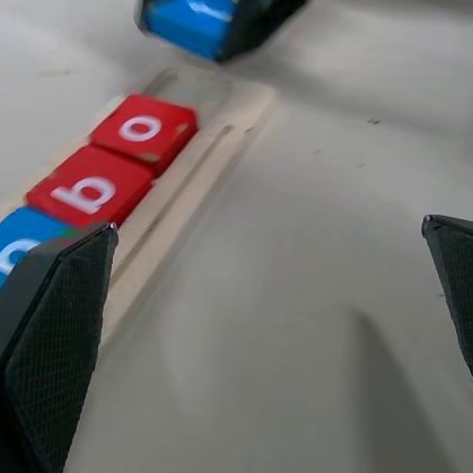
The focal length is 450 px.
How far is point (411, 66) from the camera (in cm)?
21.7
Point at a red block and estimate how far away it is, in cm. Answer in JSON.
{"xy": [148, 130], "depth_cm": 16.9}
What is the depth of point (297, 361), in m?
0.119
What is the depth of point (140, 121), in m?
0.172
